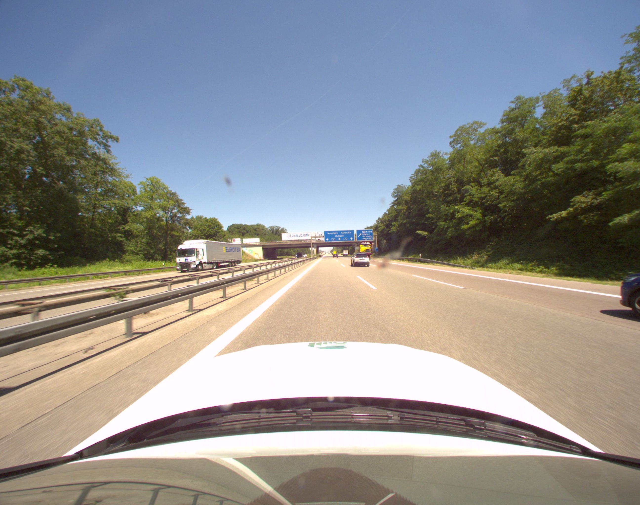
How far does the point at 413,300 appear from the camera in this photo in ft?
24.6

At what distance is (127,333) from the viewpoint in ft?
15.8

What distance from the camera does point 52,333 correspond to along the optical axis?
305 cm

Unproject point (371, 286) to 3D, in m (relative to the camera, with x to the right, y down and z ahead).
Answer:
(2.14, 1.57, 10.76)

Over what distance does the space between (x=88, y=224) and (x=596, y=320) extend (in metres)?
58.1

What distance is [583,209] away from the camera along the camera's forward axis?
52.6 ft

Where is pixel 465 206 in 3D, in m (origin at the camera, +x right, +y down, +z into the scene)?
(16.87, -5.25, 28.71)

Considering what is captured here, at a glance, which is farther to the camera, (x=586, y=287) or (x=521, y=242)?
(x=521, y=242)

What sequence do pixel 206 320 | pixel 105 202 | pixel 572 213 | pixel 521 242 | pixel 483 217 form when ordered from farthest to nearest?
pixel 105 202 > pixel 483 217 > pixel 521 242 > pixel 572 213 > pixel 206 320

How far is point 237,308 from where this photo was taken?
6794mm

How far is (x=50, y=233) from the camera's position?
3084 centimetres

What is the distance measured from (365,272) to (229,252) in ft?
92.8

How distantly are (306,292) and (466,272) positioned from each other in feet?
43.3

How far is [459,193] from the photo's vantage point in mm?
36959

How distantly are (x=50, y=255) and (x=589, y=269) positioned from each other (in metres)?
53.7

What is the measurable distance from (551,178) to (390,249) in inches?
2033

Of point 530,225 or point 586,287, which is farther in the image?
point 530,225

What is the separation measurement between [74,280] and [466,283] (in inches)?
1316

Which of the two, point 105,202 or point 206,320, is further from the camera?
point 105,202

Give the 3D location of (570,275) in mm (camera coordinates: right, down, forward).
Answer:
(15067, 1476, 14683)

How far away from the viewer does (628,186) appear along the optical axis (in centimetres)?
1230

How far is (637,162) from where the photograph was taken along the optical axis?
12.5 meters

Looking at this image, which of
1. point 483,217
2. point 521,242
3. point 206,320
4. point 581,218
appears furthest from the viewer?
point 483,217
